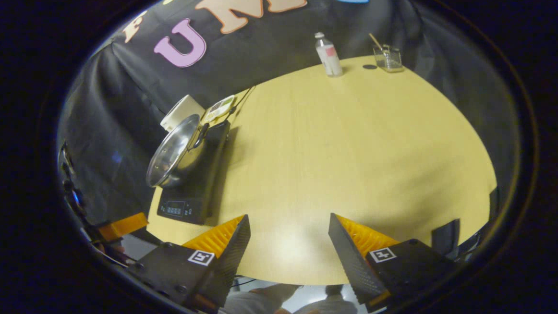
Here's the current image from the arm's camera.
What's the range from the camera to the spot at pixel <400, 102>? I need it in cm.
27 centimeters.
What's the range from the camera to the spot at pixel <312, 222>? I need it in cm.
23 centimeters.
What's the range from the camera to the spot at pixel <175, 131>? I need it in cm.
43 centimeters.
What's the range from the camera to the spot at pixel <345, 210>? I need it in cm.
22 centimeters.
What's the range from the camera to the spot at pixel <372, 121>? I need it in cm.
28 centimeters.
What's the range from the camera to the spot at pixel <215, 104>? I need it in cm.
72 centimeters.
